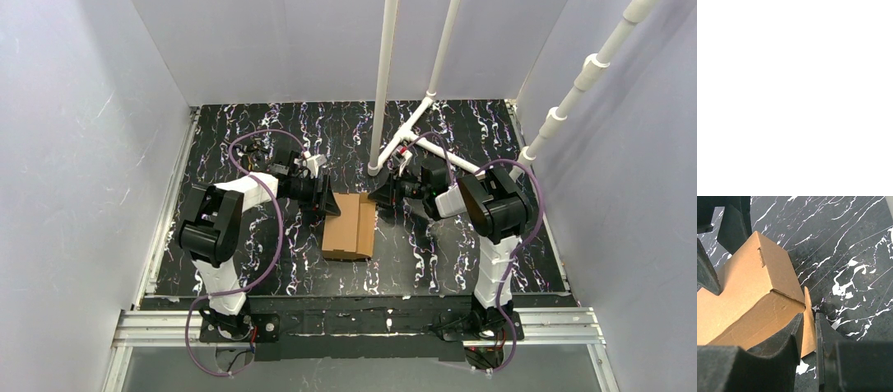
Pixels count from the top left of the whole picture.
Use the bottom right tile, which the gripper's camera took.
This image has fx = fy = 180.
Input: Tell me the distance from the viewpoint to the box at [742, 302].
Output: Around 17 cm.
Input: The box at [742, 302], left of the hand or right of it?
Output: Left, as far as I can tell.
